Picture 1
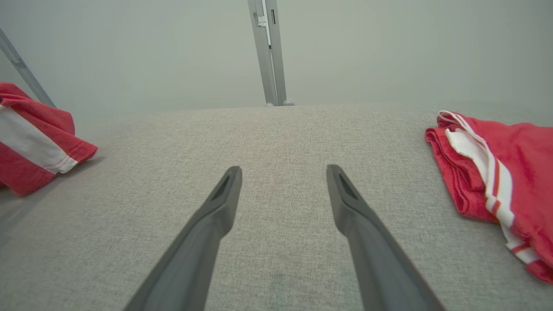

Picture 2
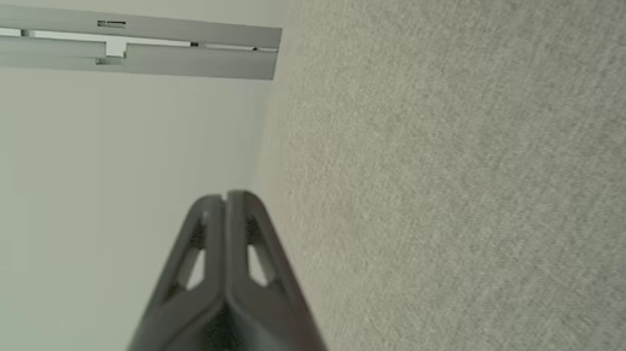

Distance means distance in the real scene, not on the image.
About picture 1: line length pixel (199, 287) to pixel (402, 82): 28.8 inches
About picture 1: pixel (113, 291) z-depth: 6.2 inches
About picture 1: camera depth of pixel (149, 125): 15.5 inches
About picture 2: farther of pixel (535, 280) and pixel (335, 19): pixel (335, 19)
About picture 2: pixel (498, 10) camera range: 8.1 inches
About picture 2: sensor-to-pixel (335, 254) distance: 12.3 inches
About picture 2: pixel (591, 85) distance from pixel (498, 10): 1.8 inches
